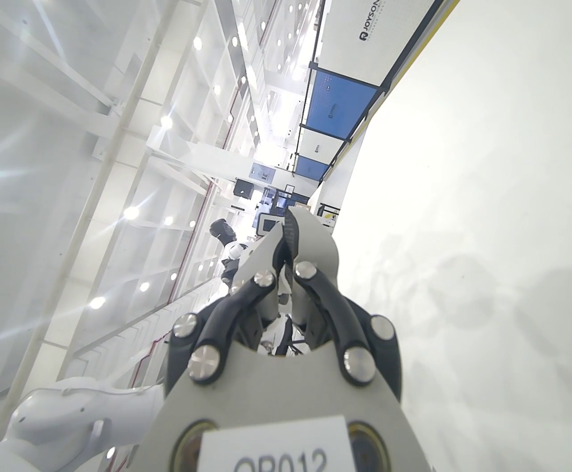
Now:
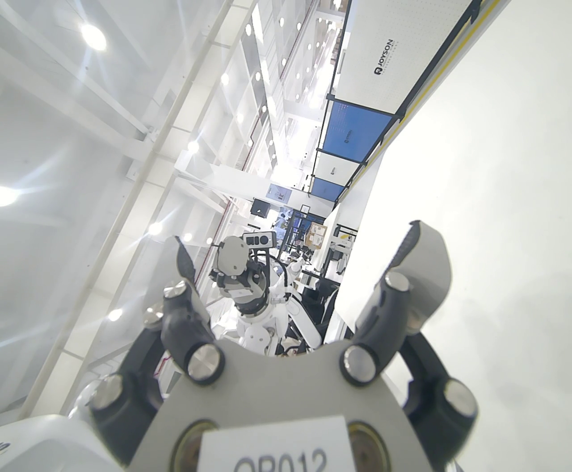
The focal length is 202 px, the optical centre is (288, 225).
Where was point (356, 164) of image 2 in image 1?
[341, 141]
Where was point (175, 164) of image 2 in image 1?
[147, 141]
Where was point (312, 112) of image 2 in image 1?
[295, 85]
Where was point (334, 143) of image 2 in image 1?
[317, 119]
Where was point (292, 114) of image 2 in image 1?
[275, 87]
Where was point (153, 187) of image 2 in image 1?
[125, 167]
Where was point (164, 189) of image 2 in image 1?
[137, 170]
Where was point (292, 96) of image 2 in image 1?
[273, 66]
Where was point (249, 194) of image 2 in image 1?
[231, 174]
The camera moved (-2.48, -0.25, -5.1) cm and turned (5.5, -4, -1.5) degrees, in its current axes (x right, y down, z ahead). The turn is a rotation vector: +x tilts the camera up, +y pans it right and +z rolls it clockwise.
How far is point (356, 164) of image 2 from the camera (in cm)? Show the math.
In image 1: (341, 141)
Lens distortion: small
Without the rotation = (341, 141) rotated by (-5.5, 4, 1.5) degrees = (356, 163)
Disparity in y = 163 - 164 = -1 px, too small to triangulate
Estimated depth ≈ 419.7 cm
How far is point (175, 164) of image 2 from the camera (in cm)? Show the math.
In image 1: (147, 141)
Lens distortion: small
Without the rotation = (147, 141) rotated by (-5.5, 4, 1.5) degrees = (173, 163)
Disparity in x = 173 - 175 = -2 px, too small to triangulate
Estimated depth ≈ 587.4 cm
